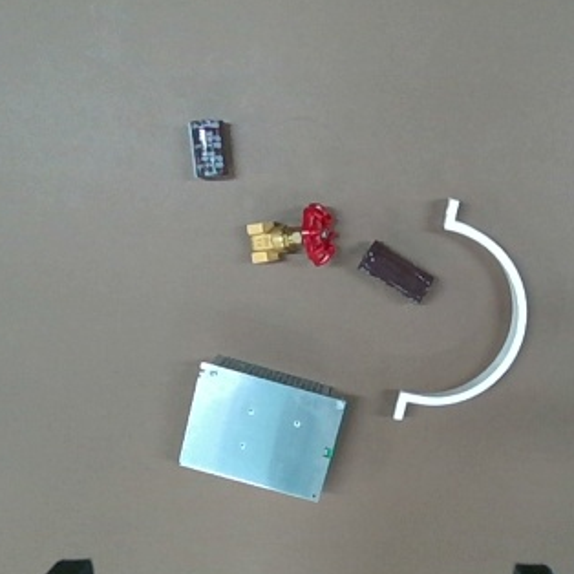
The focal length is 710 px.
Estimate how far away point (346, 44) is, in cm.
59.5
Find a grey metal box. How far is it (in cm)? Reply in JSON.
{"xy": [262, 426], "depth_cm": 62.2}
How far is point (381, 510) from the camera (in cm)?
67.2
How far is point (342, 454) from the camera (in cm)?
66.3
